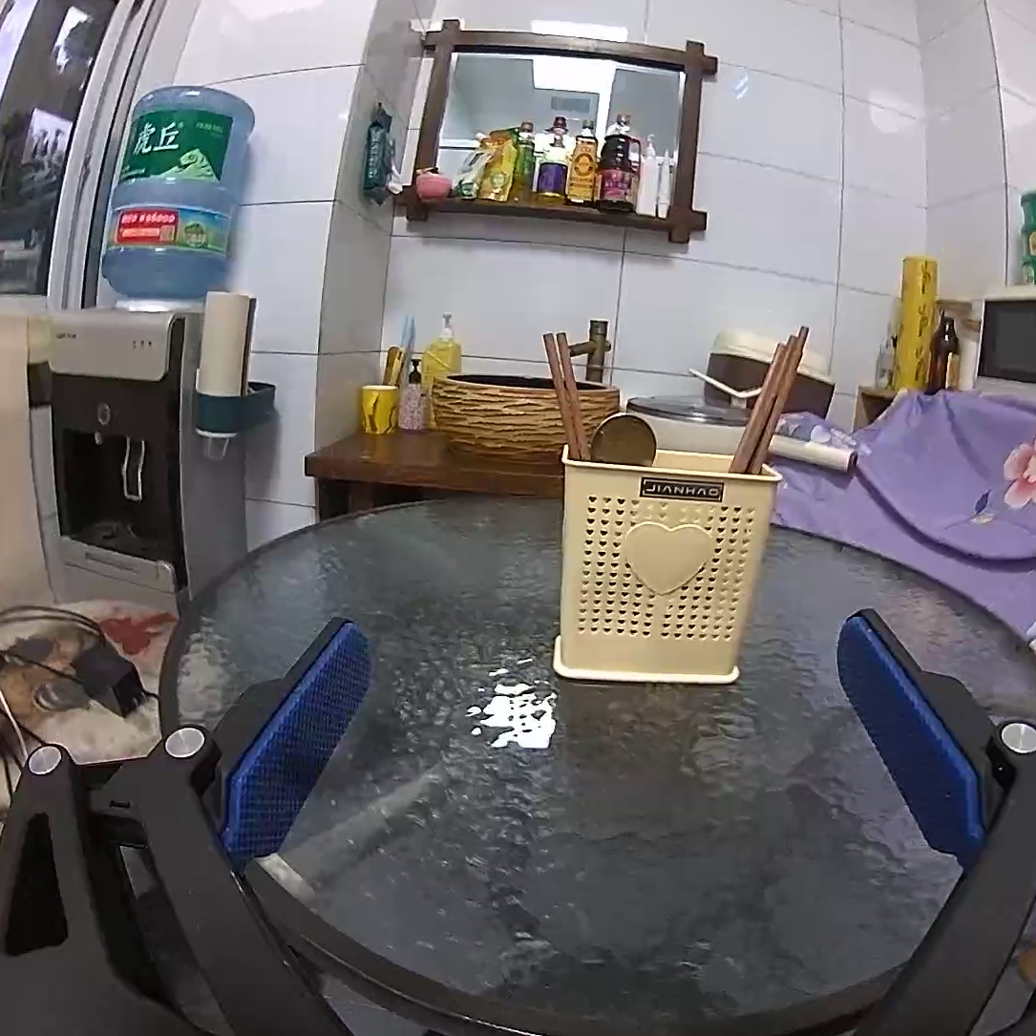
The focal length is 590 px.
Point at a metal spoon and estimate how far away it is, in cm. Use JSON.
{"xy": [623, 440], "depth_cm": 40.4}
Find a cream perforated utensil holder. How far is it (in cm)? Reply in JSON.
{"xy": [662, 572], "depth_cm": 37.5}
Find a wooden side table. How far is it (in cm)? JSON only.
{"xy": [426, 467], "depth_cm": 100.2}
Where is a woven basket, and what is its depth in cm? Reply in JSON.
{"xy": [512, 405], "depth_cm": 102.3}
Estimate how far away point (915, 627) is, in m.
0.497
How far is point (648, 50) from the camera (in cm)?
126.9
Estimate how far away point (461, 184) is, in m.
1.251
